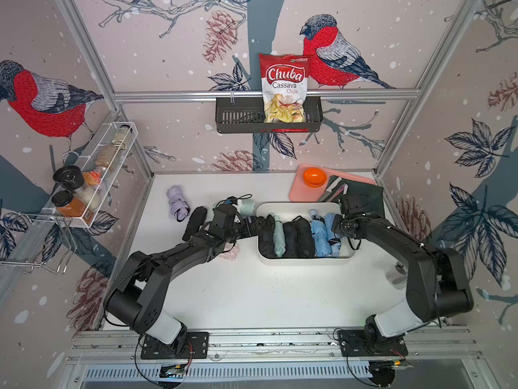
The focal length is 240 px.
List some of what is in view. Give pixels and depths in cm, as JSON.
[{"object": "black umbrella in box", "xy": [265, 237], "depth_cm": 92.6}, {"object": "black folded umbrella", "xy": [293, 241], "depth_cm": 92.4}, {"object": "white handled kitchen knife", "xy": [324, 196], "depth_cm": 111.6}, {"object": "glass spice jars row", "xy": [106, 157], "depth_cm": 77.9}, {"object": "white wire spice rack", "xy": [80, 193], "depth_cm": 65.7}, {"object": "black lid spice grinder", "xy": [71, 177], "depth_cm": 62.8}]
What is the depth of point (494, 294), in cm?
68.5
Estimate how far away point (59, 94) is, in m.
0.724
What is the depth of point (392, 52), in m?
0.858
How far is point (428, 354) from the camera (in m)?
0.731
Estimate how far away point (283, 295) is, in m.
0.854
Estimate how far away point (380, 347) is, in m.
0.682
